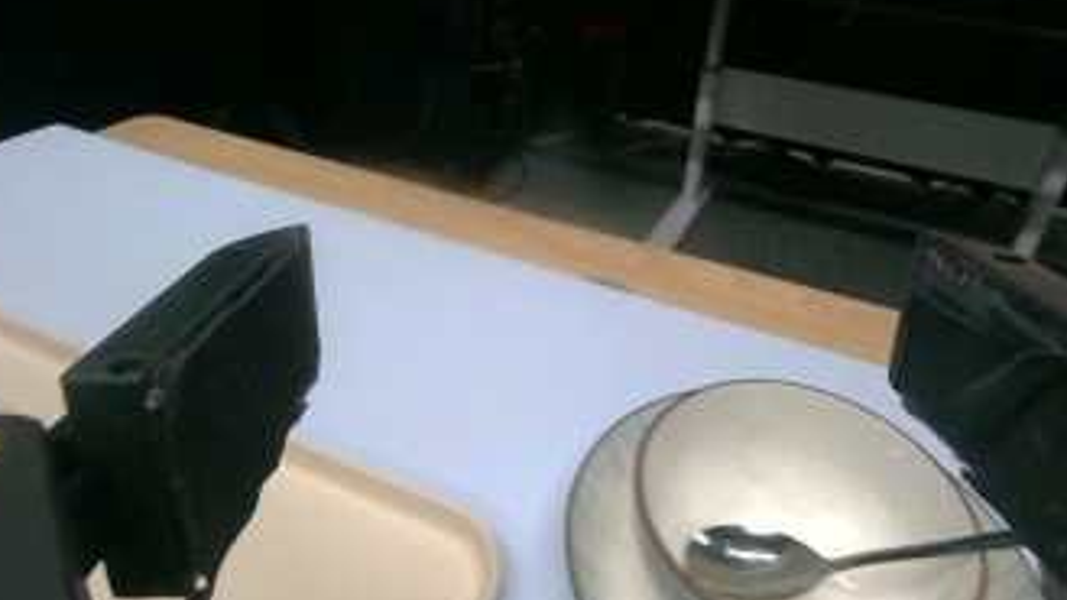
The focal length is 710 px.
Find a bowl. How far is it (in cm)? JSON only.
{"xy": [767, 455], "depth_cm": 28.6}
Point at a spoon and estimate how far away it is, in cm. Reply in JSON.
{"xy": [767, 556], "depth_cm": 25.6}
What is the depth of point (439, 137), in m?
1.740
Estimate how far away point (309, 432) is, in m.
0.356
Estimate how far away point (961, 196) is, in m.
2.011
